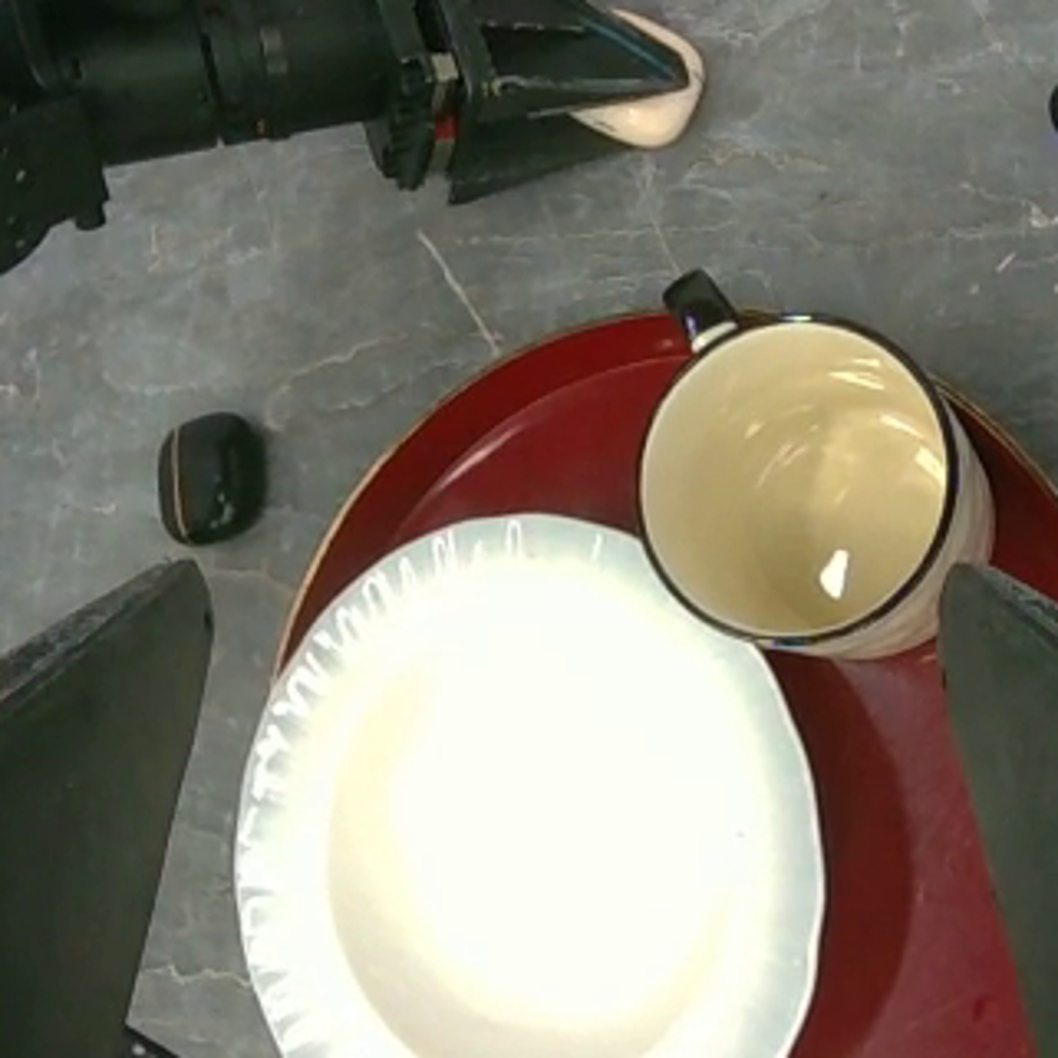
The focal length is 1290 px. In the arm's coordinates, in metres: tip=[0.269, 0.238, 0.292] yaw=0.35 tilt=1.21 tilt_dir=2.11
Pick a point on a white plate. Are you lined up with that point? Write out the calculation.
White plate: at (532, 881)
Where the gripper would land if lowered straight down: (989, 726)
Error right in the image ≈ -0.148 m
Error up in the image ≈ -0.045 m
Image right, in the arm's axes = (cos(yaw), sin(yaw)) = (cos(0.35), sin(0.35)) = (0.939, 0.343)
Image up, in the arm's axes = (-sin(yaw), cos(yaw)) = (-0.343, 0.939)
Move = error right × image right + error up × image up = -0.148 × (0.939, 0.343) + (-0.045) × (-0.343, 0.939) = (-0.124, -0.093) m
Target = tip + move = (0.269, 0.238) + (-0.124, -0.093) = (0.145, 0.145) m
Distance to move = √((-0.124)² + (-0.093)²) = 0.155 m
Lined up (within 0.02 m)? 0.155 ≥ 0.02, so no
